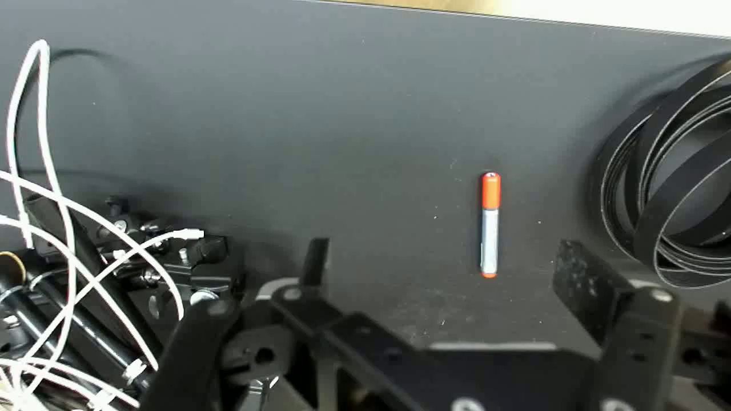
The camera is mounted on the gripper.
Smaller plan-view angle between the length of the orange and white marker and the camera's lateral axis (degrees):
84
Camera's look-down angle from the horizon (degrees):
64
